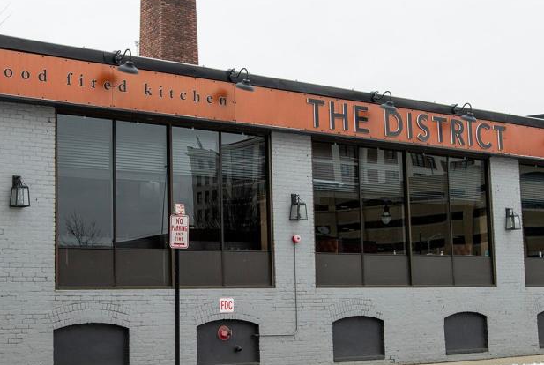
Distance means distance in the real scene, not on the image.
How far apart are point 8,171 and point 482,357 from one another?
12.5 meters

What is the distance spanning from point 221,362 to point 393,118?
7.08 meters

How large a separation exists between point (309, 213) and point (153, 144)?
3.98 metres

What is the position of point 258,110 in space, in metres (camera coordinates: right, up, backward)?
(-0.28, 1.48, -18.58)

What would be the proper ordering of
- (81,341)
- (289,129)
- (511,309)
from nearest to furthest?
(81,341) → (289,129) → (511,309)

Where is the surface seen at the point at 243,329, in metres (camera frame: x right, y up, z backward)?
(-0.57, -2.94, -18.14)

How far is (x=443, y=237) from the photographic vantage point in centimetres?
2211

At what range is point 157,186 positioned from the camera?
1736 centimetres

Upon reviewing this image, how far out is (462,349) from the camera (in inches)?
865

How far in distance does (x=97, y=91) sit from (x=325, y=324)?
277 inches

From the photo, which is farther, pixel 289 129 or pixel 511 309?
pixel 511 309

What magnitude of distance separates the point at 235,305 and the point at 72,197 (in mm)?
4013

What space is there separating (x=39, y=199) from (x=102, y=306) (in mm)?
2224

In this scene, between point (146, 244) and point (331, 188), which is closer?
point (146, 244)

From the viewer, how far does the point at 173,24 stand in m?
23.8

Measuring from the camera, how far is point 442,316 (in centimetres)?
2153

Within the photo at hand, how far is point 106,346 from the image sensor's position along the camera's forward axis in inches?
638

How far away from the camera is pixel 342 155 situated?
20419mm

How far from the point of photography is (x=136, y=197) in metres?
17.1

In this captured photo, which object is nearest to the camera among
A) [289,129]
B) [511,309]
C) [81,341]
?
[81,341]

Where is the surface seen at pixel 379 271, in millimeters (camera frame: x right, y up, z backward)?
(2442, -2015, -20679)

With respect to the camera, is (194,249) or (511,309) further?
(511,309)

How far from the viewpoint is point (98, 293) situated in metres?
16.1
